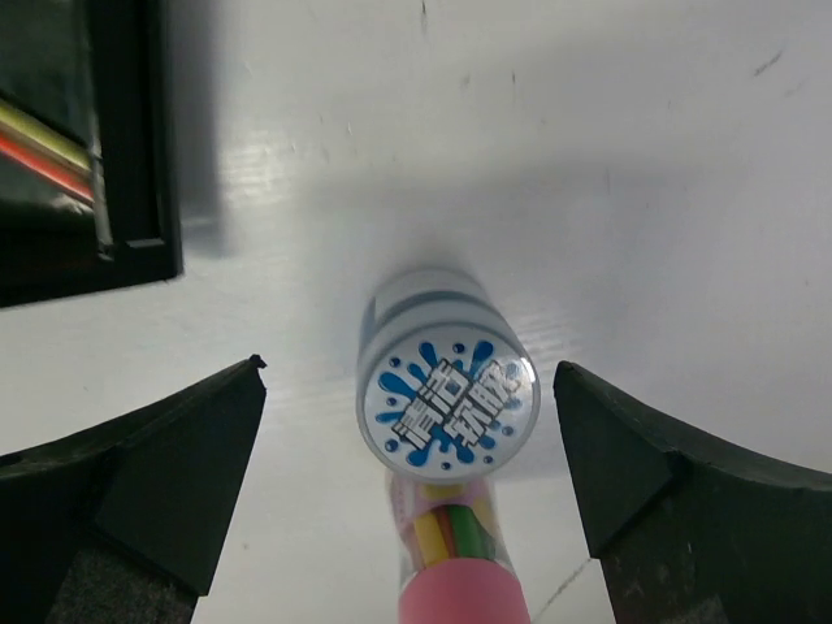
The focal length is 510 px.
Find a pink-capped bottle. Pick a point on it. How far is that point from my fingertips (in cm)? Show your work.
Where the fingertips would meet: pixel (407, 374), depth ≈ 14.9 cm
Pink-capped bottle: pixel (458, 572), depth ≈ 15.8 cm
Forward = object depth - fingertip depth = 15.8 - 14.9 = 0.9 cm
Right of the fingertips ≈ 1.5 cm
Down from the fingertips ≈ 6.3 cm
Distance = √(forward² + right² + down²) = √(0.9² + 1.5² + 6.3²) = 6.5 cm
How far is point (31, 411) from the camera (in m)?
0.234
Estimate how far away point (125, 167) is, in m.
0.172
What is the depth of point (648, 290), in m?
0.244
